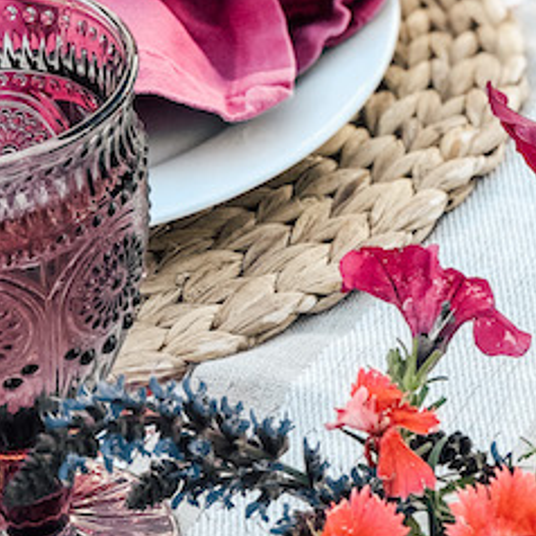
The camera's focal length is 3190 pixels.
Work out how far the dried lavender sprig at (x=174, y=447) is from the camera's viewpoint. I need it in millimetres.

926

